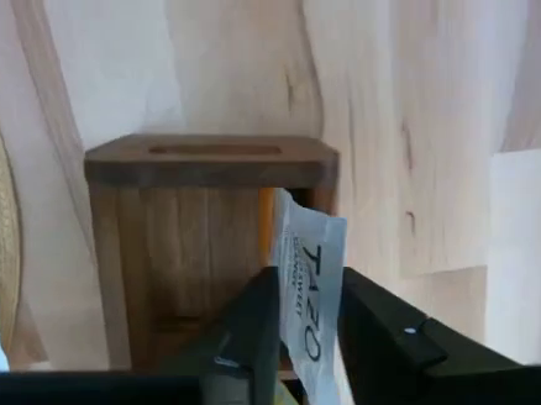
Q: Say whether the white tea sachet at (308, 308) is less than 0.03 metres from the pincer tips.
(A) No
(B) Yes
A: (B) Yes
